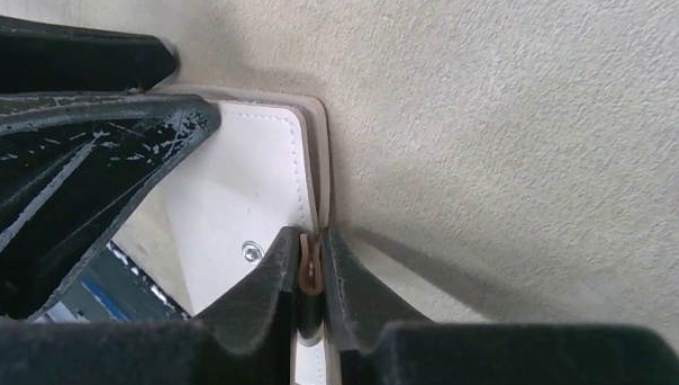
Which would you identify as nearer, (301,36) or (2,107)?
(2,107)

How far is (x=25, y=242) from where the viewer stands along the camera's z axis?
0.416ft

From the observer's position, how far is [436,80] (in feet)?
0.384

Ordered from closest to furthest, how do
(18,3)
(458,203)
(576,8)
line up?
(576,8), (458,203), (18,3)

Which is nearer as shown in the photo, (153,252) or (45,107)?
(45,107)

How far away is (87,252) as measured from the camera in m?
0.135

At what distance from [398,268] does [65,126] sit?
0.329 feet

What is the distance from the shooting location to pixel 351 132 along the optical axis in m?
0.139

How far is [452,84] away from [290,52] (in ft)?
0.165

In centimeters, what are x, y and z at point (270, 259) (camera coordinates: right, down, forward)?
(-1.6, 1.5, 11.2)

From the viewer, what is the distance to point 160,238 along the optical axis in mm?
246

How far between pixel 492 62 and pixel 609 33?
0.075ft

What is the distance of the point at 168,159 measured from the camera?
0.466 ft

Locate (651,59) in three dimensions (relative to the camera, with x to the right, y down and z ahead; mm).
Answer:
(56, -24, 90)

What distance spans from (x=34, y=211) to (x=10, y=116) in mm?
28

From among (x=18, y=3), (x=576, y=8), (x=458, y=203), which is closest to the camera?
(x=576, y=8)

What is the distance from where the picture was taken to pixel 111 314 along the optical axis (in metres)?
0.327

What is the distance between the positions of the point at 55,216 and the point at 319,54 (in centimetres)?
8.5

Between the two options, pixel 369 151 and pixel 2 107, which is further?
pixel 369 151

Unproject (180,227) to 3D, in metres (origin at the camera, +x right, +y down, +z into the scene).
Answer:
(-0.063, 0.014, 0.191)

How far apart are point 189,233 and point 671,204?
0.154 metres

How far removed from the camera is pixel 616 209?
10.5 cm

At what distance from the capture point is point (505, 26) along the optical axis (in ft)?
0.336
